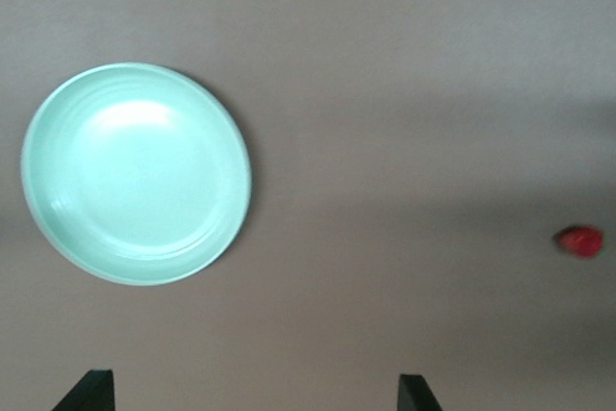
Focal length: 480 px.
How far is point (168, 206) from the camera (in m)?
0.45
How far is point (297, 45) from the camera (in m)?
0.42
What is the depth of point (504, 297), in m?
0.49
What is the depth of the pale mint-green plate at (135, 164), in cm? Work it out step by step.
Actual size ≈ 20.1 cm
Edges: (22, 174), (250, 174)
Apparent size = 250 - 22 = 228 px
Depth = focal length × actual size / apparent size = 480 × 20.1 / 228 = 42.3 cm
